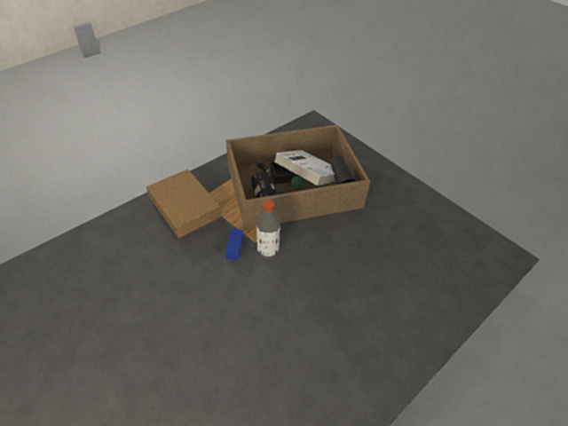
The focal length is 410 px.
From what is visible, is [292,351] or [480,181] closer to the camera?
[292,351]

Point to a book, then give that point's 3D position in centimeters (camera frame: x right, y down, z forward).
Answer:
[306, 166], at (7.2, -14.9, 131.5)

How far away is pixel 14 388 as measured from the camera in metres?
0.946

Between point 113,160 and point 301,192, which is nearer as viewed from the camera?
point 301,192

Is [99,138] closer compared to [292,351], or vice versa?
[292,351]

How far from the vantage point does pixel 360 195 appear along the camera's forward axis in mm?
1311

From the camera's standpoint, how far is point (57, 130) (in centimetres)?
255.3

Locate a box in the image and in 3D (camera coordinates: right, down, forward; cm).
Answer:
(184, 202), at (-31.1, -3.2, 128.2)

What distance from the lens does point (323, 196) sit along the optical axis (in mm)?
1266

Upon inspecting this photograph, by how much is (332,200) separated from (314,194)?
0.073m

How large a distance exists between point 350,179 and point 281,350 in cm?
58.5

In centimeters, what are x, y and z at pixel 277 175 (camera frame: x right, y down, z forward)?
(-2.3, -13.3, 144.4)

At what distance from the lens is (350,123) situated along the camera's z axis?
106.23 inches

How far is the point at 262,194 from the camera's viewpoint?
4.242 ft

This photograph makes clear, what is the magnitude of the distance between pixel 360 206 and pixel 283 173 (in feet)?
0.975

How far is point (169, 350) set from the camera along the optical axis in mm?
1018

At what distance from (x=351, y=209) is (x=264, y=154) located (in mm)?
368

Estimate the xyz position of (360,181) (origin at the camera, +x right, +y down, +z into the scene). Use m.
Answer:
(0.237, -0.097, 1.271)

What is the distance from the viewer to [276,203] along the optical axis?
4.046 ft

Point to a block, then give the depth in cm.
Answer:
(234, 244), 120.7 cm

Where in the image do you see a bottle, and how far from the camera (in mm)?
(268, 231), 1115 mm
